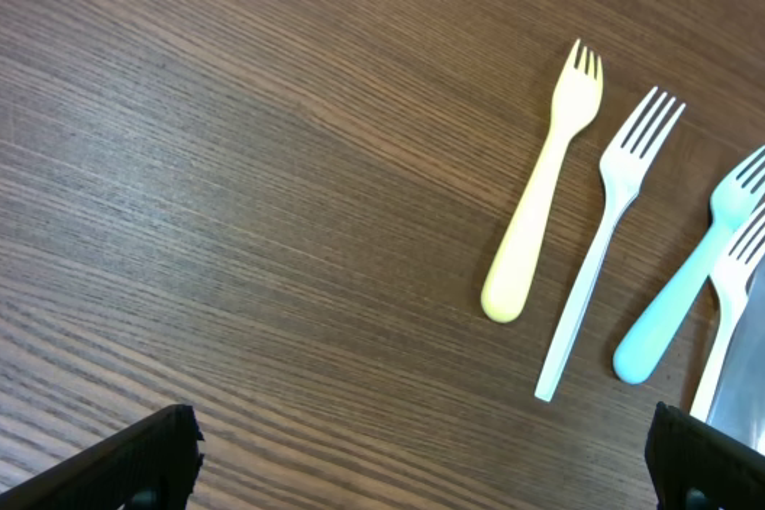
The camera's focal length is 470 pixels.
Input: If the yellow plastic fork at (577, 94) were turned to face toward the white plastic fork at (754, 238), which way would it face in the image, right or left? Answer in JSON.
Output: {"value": "right"}
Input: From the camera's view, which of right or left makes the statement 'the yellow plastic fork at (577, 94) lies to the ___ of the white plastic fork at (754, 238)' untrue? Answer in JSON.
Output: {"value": "right"}
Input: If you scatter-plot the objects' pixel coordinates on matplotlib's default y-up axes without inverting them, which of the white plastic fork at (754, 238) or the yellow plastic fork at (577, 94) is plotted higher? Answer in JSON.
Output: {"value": "the white plastic fork"}
